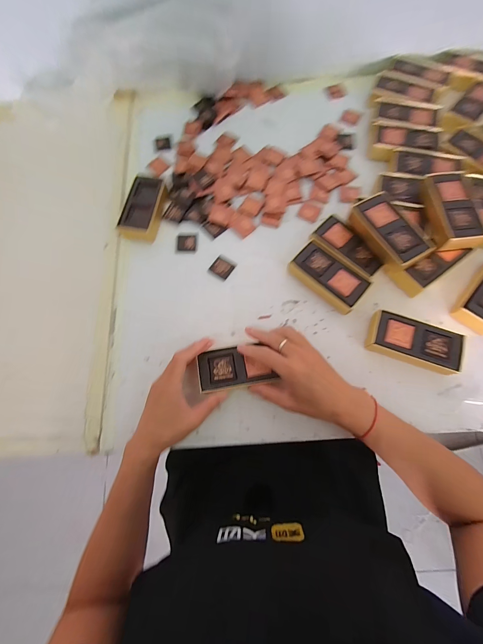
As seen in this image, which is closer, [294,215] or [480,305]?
[480,305]

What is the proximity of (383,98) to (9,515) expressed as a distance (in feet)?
5.968

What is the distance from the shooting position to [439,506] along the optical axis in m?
0.316

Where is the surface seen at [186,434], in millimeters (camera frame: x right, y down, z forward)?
(-66, 135, 337)

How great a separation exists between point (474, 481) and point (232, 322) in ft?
1.153

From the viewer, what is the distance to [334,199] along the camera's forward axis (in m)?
0.491

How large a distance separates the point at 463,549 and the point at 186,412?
0.332 m

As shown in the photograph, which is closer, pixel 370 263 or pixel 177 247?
pixel 370 263

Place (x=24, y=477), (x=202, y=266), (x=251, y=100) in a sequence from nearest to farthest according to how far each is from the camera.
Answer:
(x=202, y=266)
(x=251, y=100)
(x=24, y=477)

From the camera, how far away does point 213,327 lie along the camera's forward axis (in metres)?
0.426

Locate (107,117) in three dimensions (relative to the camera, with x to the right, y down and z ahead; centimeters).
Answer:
(-26.6, -40.6, 55.4)

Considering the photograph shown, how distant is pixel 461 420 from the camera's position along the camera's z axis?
370 mm

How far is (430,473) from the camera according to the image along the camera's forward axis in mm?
314

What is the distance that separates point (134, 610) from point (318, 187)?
623mm

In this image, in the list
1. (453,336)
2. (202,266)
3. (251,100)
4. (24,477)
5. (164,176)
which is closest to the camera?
(453,336)

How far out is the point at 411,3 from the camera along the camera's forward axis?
102.0cm

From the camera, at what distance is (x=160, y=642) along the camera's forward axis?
0.273m

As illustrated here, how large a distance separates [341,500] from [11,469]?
1313 millimetres

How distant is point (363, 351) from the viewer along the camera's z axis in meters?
0.405

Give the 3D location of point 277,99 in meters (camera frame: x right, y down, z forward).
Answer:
(0.076, -0.463, 0.583)

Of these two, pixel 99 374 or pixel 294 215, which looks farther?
pixel 294 215

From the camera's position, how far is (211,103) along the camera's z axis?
564mm

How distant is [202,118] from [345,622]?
0.764m
